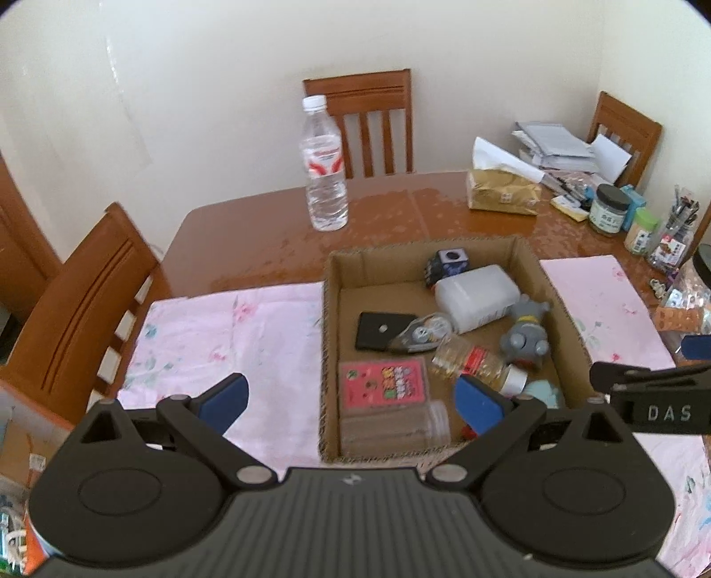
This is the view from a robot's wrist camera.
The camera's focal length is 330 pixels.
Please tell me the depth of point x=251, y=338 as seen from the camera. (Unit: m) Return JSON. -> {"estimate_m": 0.398}
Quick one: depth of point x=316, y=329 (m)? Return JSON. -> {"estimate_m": 0.398}
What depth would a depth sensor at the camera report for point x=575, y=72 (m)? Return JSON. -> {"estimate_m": 0.918}
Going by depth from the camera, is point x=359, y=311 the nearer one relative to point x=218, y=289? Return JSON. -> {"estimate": true}
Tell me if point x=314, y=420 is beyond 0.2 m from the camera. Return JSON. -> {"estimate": true}
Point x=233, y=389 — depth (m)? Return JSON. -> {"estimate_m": 0.121}
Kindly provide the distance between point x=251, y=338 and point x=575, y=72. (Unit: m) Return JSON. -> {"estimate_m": 1.579}
